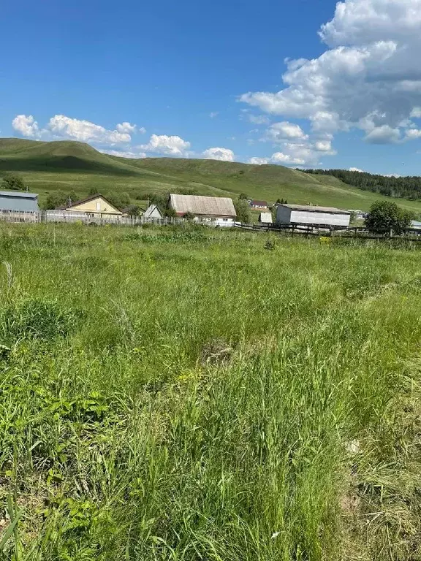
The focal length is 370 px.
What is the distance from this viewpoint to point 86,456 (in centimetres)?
243

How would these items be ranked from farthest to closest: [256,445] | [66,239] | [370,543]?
1. [66,239]
2. [256,445]
3. [370,543]

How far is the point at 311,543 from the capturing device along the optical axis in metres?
1.89

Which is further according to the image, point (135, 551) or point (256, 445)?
point (256, 445)

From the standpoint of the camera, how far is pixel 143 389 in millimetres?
3408

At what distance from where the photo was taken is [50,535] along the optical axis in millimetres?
1828

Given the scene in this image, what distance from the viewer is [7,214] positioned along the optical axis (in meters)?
41.1

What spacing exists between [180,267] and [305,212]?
6248 centimetres

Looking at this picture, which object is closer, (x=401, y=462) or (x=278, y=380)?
(x=401, y=462)

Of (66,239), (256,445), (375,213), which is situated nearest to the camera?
(256,445)

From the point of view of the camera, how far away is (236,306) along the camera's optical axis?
5945 mm

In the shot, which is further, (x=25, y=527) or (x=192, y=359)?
(x=192, y=359)

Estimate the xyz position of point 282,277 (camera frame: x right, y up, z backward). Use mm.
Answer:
(1768, 81, -9117)

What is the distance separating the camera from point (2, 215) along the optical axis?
39312 millimetres

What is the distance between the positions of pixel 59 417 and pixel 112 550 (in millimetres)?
1098

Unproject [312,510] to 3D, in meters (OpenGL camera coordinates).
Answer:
(0.55, -1.24, -2.00)

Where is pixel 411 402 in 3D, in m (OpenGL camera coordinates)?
(1.84, -1.12, -3.39)

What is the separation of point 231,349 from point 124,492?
2.09 m

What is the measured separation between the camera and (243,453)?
2.43 metres

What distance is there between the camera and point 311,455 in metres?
2.38

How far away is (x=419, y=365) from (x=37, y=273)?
22.1ft

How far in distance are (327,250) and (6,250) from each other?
43.3 feet

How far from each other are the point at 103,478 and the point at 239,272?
738 cm
